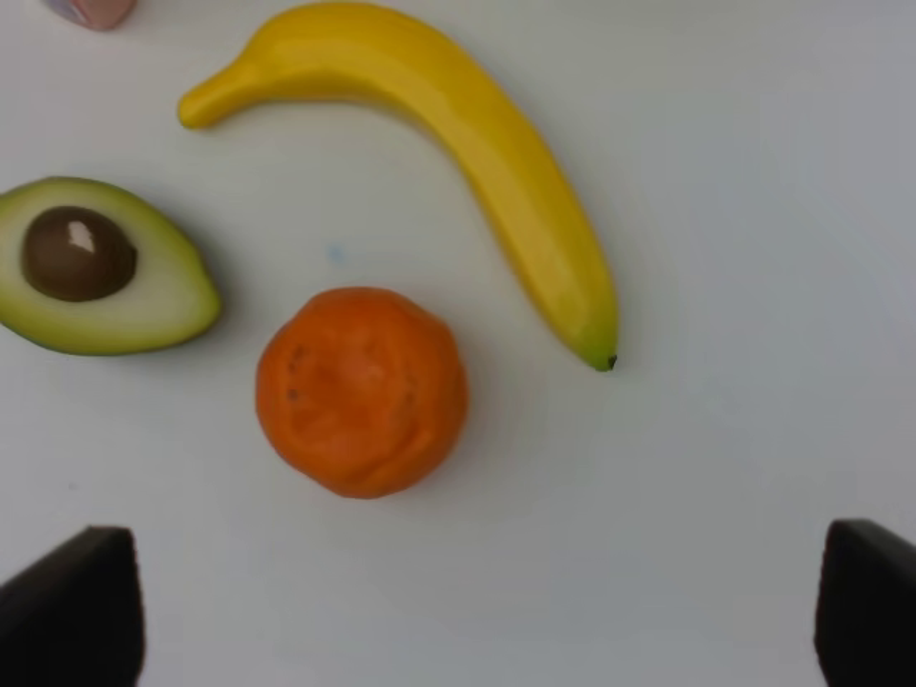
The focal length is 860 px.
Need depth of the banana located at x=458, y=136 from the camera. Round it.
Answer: Roughly 12 inches.
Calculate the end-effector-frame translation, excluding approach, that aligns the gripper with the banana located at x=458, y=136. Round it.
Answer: 0 inches left / 1 inch up.
